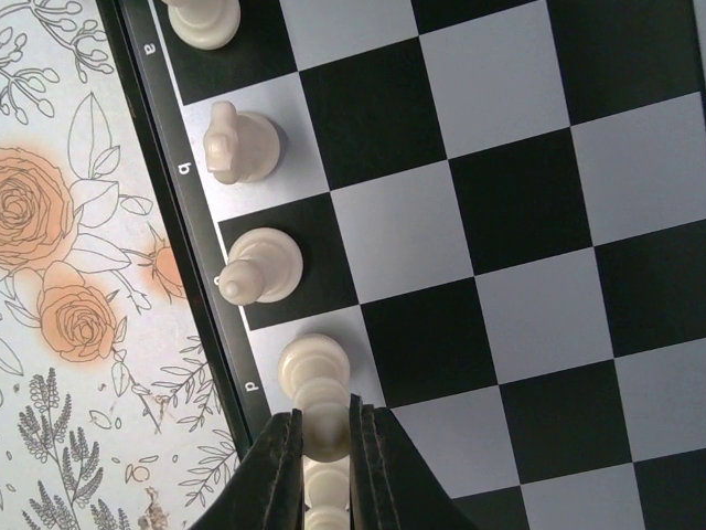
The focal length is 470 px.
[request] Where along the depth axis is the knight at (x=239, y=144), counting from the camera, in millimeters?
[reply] About 102 millimeters.
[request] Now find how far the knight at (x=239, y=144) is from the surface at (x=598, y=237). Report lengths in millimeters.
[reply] About 94 millimeters.
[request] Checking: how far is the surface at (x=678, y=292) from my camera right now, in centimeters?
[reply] About 12.9 centimeters.
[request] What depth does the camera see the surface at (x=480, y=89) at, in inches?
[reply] About 4.8 inches.
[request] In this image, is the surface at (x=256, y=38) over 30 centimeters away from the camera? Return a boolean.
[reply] False
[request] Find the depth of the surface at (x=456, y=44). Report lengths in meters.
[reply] About 0.120 meters.
